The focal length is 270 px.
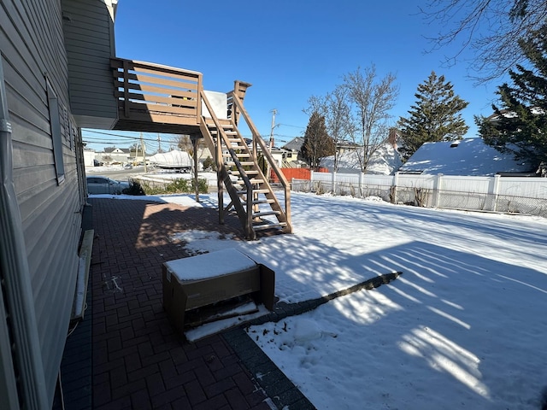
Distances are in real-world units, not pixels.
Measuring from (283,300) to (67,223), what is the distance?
280 cm

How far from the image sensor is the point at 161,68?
657cm

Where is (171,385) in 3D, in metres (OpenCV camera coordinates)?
(-0.74, 1.32, 1.93)

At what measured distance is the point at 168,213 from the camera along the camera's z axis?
782cm

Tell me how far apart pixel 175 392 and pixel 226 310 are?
904 millimetres

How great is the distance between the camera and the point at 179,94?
6.90m

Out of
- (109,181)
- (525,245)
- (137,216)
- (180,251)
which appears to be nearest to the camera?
(180,251)

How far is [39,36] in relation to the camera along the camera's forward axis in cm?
257

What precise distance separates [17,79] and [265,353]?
2650 mm

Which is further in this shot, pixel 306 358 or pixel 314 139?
pixel 314 139

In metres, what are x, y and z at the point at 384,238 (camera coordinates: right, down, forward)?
(2.44, 0.74, 5.84)

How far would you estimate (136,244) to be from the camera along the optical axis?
4.97 m

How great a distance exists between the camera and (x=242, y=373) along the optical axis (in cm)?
208

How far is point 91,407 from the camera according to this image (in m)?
1.74

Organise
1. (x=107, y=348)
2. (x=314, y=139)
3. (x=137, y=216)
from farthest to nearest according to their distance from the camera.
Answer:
(x=314, y=139), (x=137, y=216), (x=107, y=348)

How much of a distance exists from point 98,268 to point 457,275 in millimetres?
5314

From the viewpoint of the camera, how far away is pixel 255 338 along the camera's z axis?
2498 millimetres

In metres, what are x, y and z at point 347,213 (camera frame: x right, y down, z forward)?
(2.57, 0.28, 9.22)

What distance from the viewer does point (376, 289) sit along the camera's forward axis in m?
3.55

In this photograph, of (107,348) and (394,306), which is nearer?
(107,348)

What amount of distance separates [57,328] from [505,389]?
11.1 ft

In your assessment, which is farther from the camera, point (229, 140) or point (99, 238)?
point (229, 140)

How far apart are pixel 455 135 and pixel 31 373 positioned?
3523cm
